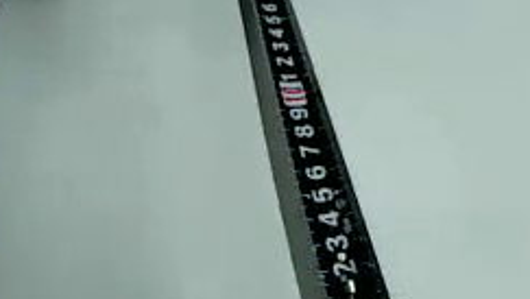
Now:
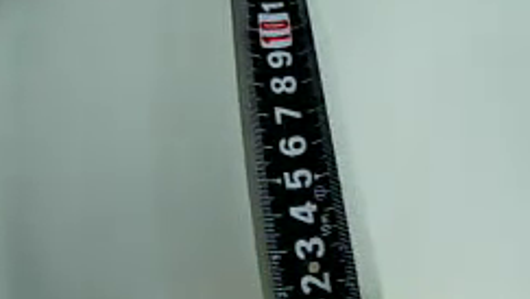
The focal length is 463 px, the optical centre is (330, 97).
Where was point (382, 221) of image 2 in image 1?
[364, 157]
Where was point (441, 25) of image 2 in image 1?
[391, 39]
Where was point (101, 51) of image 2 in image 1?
[143, 56]
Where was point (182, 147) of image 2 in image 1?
[213, 115]
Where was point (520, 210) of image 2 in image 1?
[461, 149]
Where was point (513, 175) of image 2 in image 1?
[452, 127]
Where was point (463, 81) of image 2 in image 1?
[409, 71]
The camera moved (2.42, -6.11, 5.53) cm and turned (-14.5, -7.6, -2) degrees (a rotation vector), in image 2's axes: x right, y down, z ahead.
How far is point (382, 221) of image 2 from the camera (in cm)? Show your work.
Match in image 1: (364, 157)
Lens distortion: small
Corrected for the turn = (364, 157) rotated by (14.5, 7.6, 2) degrees = (427, 41)
Shift in y = 41 - 221 = -180 px
Pixels from centre = 41 - 97 = -56 px
Depth = (focal length * move down - pixels from centre * move ahead) / shift = (463 * (-6.11) - (-56) * 5.53) / (-180) = (-2828.93 - (-309.68)) / (-180) = -2519.25 / (-180) = 14.0 cm
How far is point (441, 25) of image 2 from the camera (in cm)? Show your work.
Match in image 1: (391, 39)
Lens distortion: small
Corrected for the turn = (391, 39) rotated by (14.5, 7.6, 2) degrees = (466, -87)
Shift in y = -87 - 25 = -112 px
Pixels from centre = -87 - 97 = -184 px
Depth = (focal length * move down - pixels from centre * move ahead) / shift = (463 * (-6.11) - (-184) * 5.53) / (-112) = (-2828.93 - (-1017.52)) / (-112) = -1811.41 / (-112) = 16.2 cm
